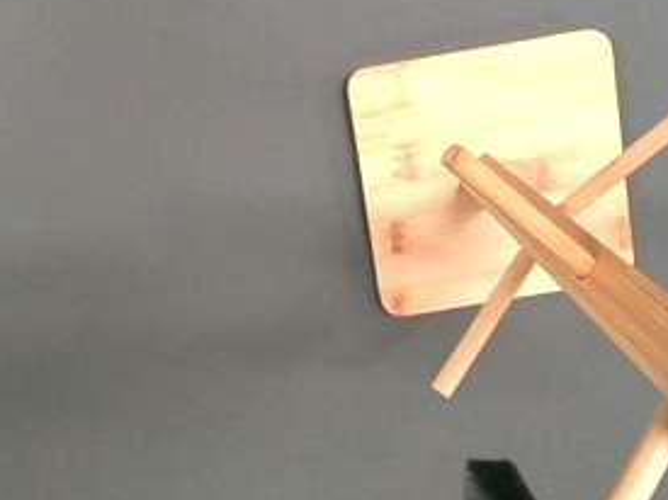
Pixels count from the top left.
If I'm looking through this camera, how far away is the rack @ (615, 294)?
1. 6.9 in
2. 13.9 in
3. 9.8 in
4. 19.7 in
2

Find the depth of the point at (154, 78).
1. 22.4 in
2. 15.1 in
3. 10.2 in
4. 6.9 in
1

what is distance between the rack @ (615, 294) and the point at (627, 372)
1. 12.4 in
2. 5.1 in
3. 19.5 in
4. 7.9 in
1

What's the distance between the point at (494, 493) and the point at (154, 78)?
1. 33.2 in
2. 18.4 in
2

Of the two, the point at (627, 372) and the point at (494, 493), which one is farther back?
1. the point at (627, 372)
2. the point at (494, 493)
1

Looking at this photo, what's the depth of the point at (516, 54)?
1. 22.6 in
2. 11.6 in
1

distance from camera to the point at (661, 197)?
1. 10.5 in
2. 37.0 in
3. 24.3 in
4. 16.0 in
3

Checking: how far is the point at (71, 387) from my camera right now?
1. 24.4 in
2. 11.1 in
1

